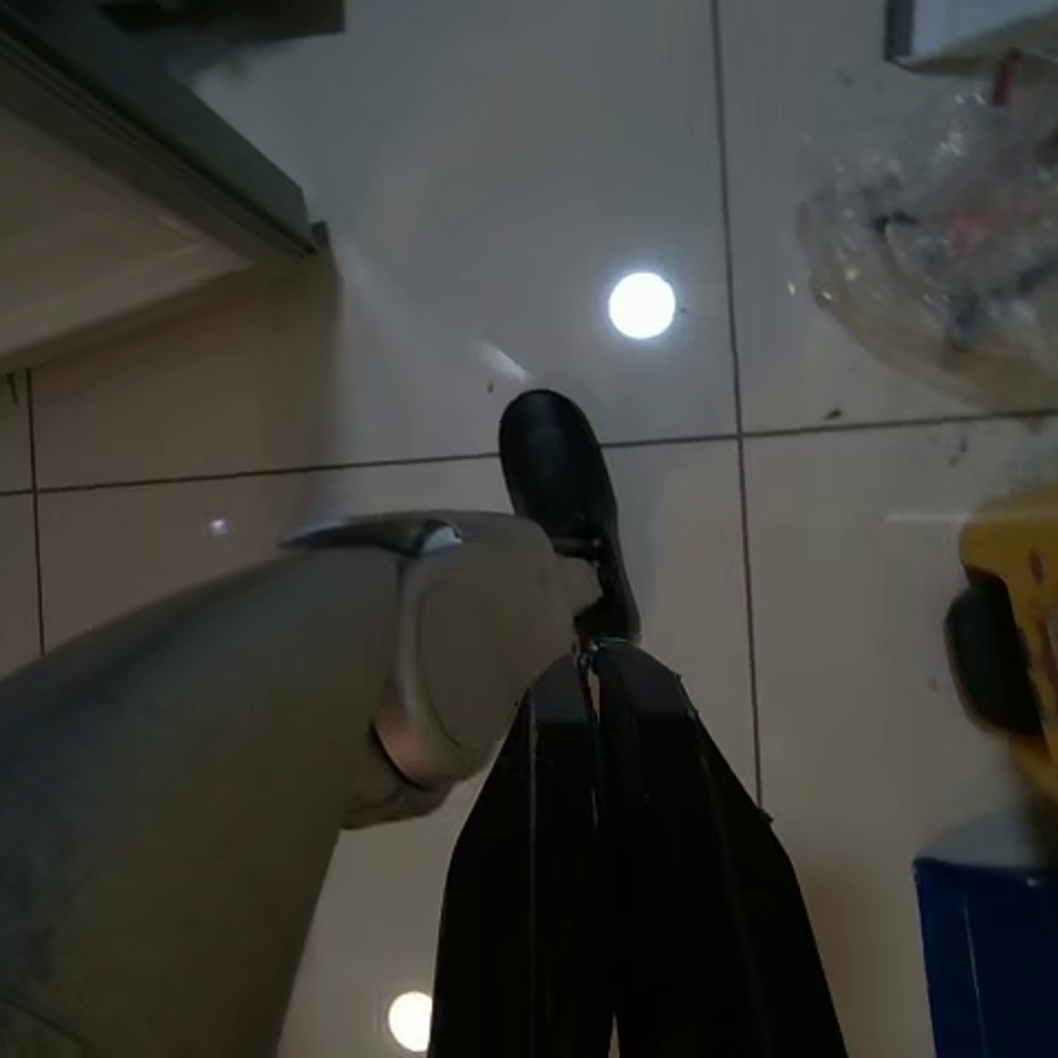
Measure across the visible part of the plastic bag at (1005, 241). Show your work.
Actual size ≈ 21.1 cm
Opposite edges: (971, 399), (1046, 59)
Size in pixels = √((1046 − 971)² + (399 − 59)²) = 348 px
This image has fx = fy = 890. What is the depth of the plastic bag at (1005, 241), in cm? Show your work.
Depth = focal length × actual size / size in pixels = 890 × 21.1 / 348 = 54.0 cm
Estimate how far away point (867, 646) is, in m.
0.607
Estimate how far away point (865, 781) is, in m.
0.606
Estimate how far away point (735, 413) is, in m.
0.620
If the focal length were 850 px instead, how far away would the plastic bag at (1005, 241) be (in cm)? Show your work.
Depth = focal length × actual size / size in pixels = 850 × 21.1 / 348 = 51.5 cm
